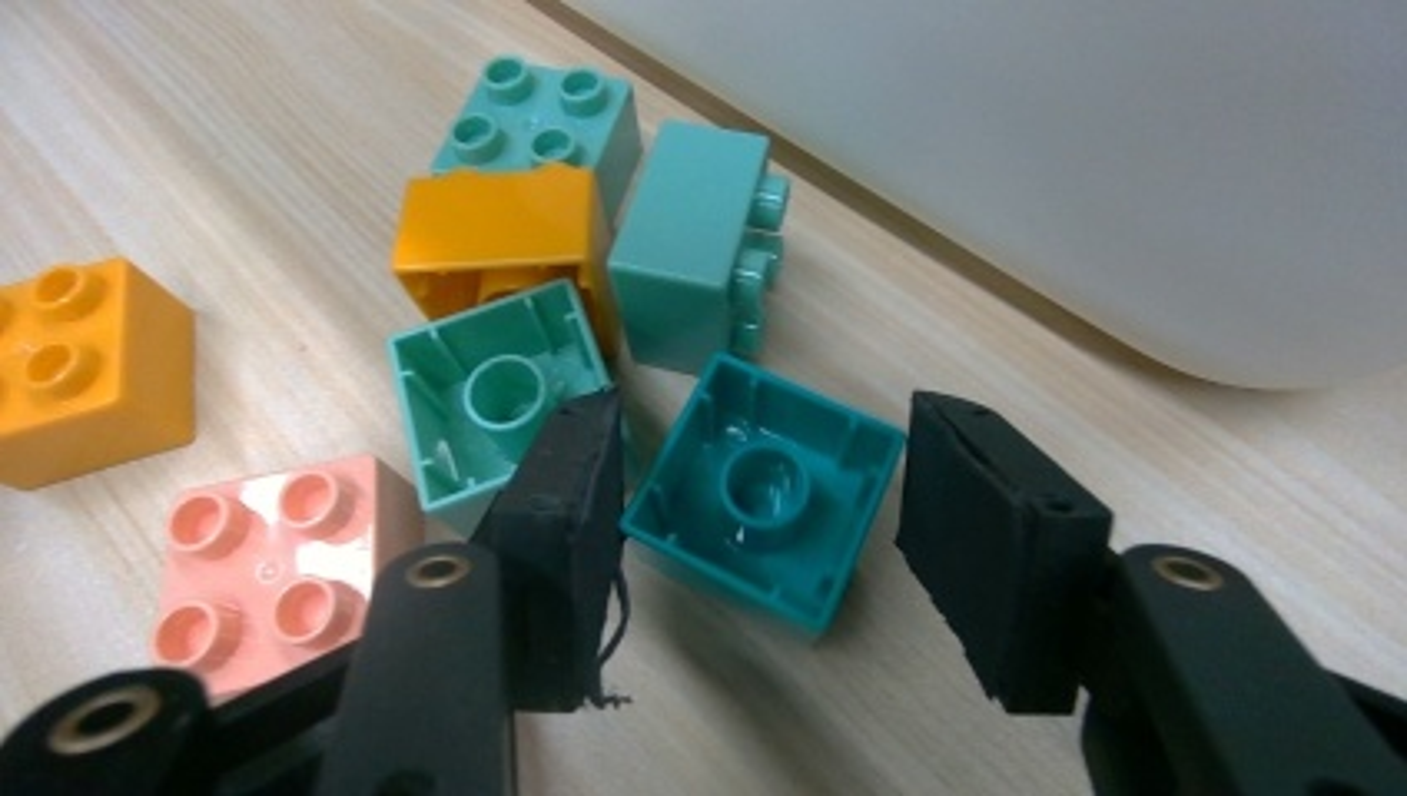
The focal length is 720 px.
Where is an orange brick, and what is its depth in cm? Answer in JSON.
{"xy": [81, 366], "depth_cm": 11.7}
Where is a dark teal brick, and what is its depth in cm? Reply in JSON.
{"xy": [764, 499], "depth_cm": 10.1}
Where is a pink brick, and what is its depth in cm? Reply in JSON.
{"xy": [273, 565], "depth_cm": 10.5}
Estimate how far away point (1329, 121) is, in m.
0.078
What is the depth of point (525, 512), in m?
0.069
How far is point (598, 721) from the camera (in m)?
0.111
